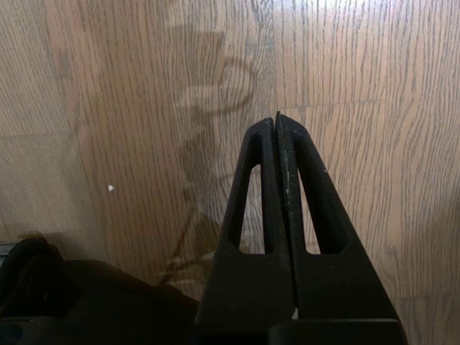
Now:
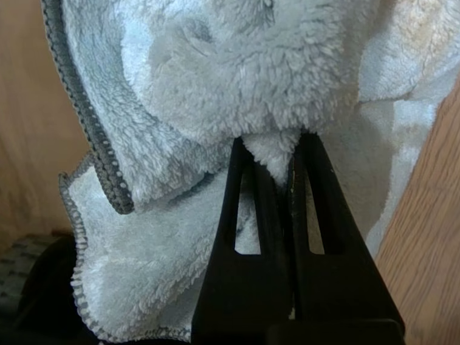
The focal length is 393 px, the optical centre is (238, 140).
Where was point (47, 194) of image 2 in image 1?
[6, 198]
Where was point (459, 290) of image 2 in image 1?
[415, 197]
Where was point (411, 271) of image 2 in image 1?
[368, 188]
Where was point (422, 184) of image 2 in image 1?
[355, 100]
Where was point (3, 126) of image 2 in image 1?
out of view
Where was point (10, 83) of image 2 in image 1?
out of view
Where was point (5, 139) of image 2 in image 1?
out of view
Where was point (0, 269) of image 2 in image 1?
out of view
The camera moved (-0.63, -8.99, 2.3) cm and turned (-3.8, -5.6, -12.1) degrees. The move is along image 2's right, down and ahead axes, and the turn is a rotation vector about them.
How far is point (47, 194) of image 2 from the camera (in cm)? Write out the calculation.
Match in image 1: (6, 198)
Lens distortion: small
With the camera's turn undone = (6, 198) rotated by (3.8, 5.6, 12.1) degrees = (52, 126)
Parallax in y = 126 - 194 = -68 px
Pixels from centre = 126 - 140 = -14 px
Depth = (focal length × move down - pixels from centre × move ahead) / parallax = (393 × (-8.99) - (-14) × 2.3) / (-68) = (-3533.07 - (-32.2)) / (-68) = -3500.87 / (-68) = 51.5 cm
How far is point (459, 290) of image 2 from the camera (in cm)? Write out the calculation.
Match in image 1: (415, 197)
Lens distortion: too large to triangulate
Depth ≈ 47.3 cm
